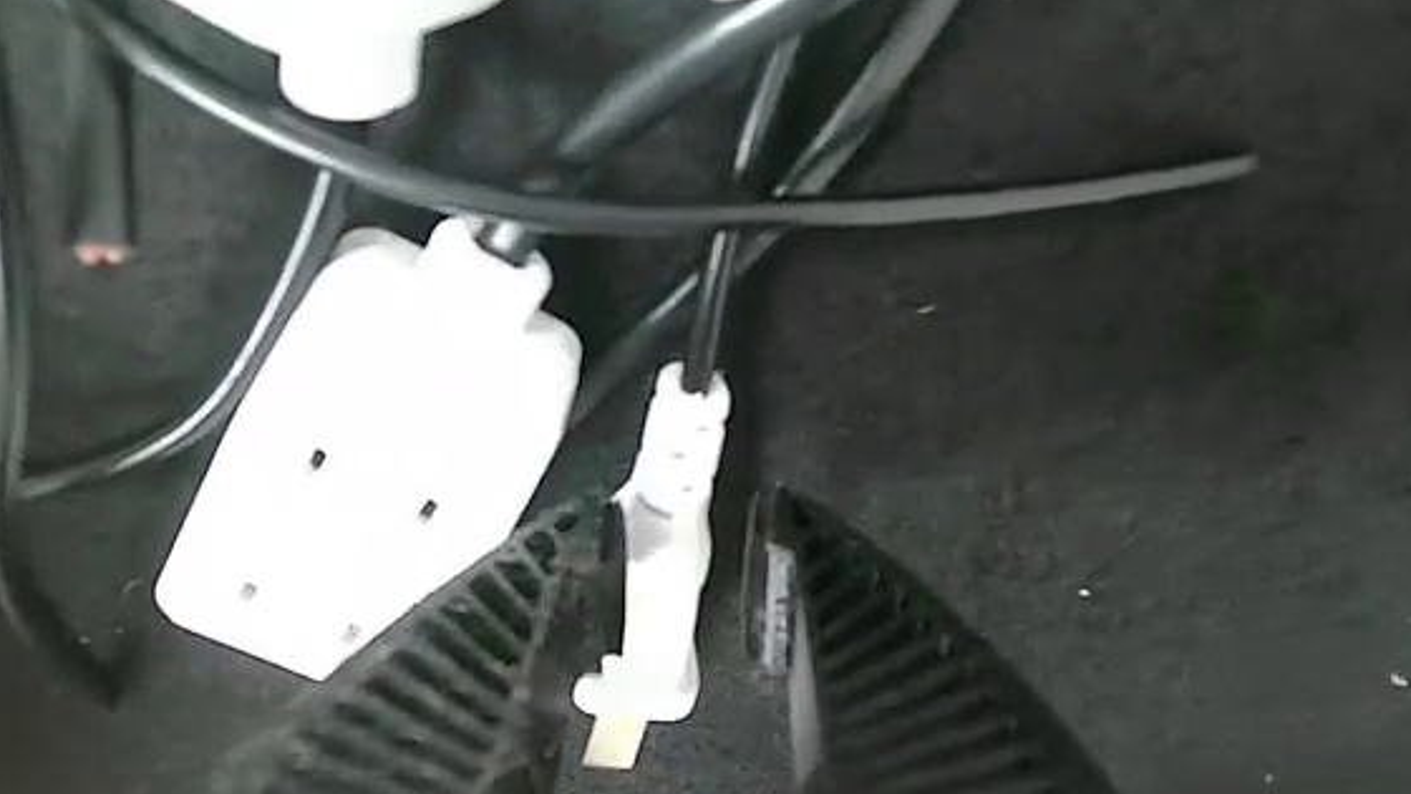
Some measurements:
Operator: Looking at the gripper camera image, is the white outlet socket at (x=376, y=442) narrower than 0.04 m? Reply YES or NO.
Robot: YES
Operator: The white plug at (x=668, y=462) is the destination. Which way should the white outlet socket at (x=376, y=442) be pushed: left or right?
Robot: Right
